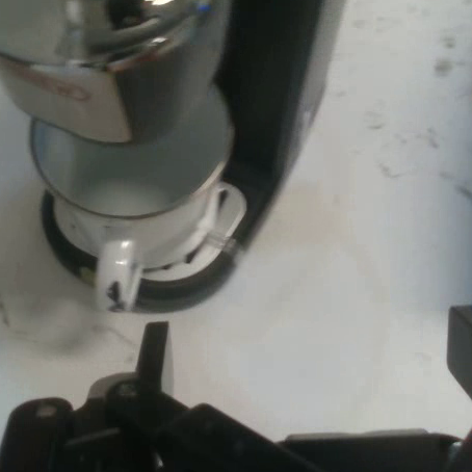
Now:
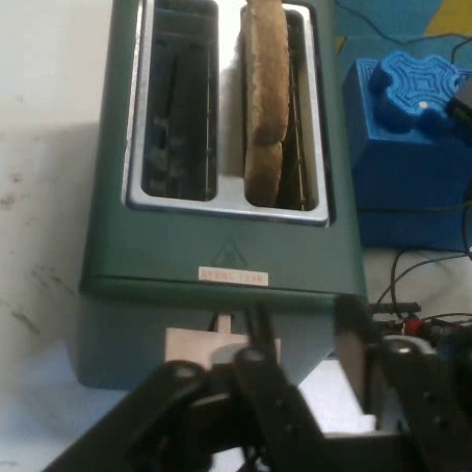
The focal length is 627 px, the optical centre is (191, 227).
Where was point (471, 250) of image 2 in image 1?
out of view
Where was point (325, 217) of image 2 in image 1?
out of view
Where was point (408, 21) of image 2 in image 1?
out of view
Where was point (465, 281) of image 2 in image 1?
out of view
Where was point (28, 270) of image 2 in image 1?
[471, 145]
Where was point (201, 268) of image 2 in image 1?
out of view
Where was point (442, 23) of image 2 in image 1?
out of view
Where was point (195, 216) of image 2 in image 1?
out of view
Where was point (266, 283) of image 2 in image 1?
out of view
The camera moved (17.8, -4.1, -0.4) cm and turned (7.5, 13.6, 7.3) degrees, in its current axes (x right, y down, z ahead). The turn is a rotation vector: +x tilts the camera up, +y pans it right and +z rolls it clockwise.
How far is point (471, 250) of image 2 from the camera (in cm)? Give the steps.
Same point in image 1: out of view, so can't triangulate
Estimated depth: about 114.7 cm
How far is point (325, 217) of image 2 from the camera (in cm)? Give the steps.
Same point in image 1: out of view, so can't triangulate
Estimated depth: about 28.7 cm
